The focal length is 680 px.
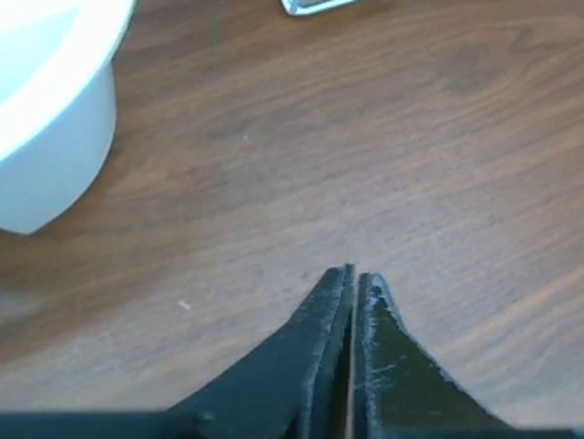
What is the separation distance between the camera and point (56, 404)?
1.085 ft

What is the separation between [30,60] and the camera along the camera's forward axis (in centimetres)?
27.6

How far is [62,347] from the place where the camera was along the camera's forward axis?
0.337 meters

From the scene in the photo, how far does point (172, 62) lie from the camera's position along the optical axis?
1.227ft

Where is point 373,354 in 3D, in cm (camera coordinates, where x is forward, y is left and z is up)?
(9.6, -1.2, -1.9)

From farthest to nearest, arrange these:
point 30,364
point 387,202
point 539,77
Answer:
point 539,77, point 387,202, point 30,364

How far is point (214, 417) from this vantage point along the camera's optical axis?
76mm

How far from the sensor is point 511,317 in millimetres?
358

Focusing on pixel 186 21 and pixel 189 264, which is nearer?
pixel 189 264

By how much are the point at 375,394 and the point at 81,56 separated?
0.497 ft

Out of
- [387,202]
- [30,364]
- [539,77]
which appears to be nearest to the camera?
[30,364]

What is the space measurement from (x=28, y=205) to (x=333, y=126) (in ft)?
0.519

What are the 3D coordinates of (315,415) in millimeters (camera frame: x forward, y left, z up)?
(79, -3, -22)

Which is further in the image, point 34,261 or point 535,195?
point 535,195

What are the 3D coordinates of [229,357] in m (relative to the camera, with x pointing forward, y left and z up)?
(0.341, 0.029, -0.066)

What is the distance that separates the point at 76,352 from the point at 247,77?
162mm

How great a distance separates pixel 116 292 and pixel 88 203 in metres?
0.047

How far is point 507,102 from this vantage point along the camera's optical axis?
38.7 centimetres

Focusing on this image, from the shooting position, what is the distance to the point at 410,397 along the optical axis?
0.081 m

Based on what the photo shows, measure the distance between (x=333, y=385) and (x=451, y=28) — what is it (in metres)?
0.347

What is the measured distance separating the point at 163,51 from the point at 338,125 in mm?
102

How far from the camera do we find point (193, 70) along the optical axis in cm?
37.4

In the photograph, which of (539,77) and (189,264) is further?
(539,77)
